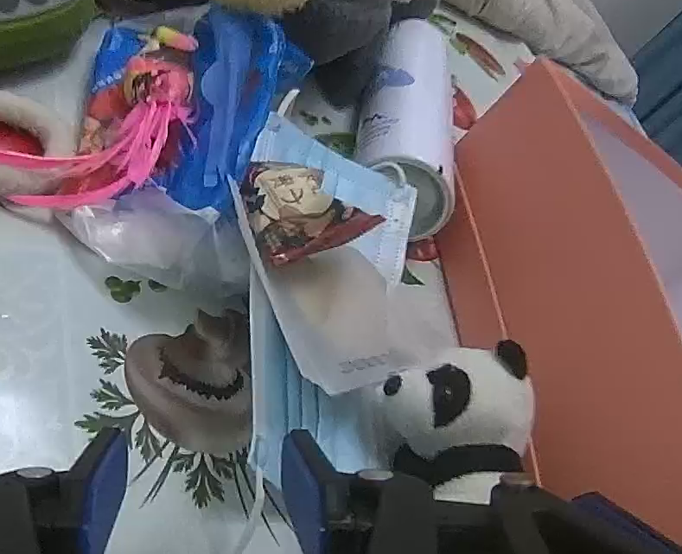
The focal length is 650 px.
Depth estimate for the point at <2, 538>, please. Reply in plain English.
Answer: 2.9 inches, roughly.
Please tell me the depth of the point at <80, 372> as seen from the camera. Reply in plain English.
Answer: The depth is 8.3 inches.
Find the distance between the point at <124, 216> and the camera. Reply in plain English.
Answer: Its depth is about 8.9 inches.
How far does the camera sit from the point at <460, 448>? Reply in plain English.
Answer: Roughly 9.4 inches.
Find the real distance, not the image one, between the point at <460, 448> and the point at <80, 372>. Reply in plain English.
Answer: Close to 5.7 inches.
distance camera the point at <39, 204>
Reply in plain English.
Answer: Somewhere near 8.8 inches.
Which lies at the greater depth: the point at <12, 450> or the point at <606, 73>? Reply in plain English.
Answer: Farther: the point at <606, 73>
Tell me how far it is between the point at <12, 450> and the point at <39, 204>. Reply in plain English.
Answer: About 3.8 inches apart.
